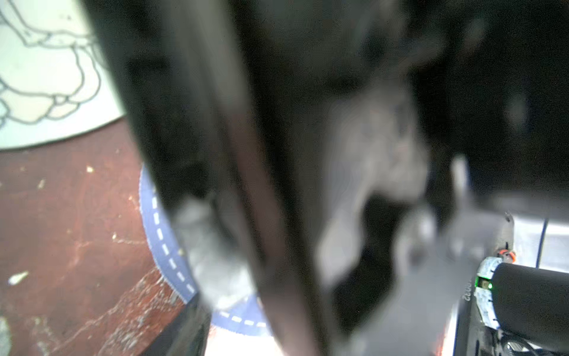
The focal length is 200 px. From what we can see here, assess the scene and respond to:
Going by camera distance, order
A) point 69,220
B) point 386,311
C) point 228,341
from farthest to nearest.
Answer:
point 228,341
point 69,220
point 386,311

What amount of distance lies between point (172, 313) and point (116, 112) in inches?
4.05

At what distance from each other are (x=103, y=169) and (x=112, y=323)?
0.070 m

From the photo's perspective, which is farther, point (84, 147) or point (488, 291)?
point (488, 291)

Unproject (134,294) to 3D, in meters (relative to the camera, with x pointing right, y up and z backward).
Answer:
(-0.075, -0.055, -0.099)

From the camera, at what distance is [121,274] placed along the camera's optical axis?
0.098 meters

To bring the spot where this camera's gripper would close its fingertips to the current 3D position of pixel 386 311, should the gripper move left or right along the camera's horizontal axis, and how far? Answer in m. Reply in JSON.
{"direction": "right", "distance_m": 0.021}

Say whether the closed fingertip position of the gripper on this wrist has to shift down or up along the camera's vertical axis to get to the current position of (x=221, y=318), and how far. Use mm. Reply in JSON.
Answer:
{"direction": "down", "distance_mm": 24}

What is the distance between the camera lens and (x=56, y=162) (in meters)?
0.094

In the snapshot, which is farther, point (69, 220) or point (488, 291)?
point (488, 291)

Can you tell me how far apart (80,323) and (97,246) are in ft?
0.103

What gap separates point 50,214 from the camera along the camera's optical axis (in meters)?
0.091

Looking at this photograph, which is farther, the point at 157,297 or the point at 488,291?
the point at 488,291

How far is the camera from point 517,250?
246mm

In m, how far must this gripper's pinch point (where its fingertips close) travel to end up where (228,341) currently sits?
0.053

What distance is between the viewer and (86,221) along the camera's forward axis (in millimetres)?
95

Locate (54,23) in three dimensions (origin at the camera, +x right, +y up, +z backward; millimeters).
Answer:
(-113, 70, -98)

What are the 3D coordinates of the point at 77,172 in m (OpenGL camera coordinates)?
(-0.100, 0.002, -0.096)

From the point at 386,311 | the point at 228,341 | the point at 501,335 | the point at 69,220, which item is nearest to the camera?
the point at 386,311

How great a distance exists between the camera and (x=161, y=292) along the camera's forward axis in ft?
0.341

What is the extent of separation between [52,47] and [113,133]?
0.045 meters

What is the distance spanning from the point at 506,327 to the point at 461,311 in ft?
0.117

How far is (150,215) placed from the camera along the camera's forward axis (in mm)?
104

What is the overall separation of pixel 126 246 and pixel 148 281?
0.020m

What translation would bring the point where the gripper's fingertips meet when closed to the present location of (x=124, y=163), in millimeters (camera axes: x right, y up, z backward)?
(-84, 57, -9)

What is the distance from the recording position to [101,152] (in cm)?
10.1

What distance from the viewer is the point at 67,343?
3.46 inches
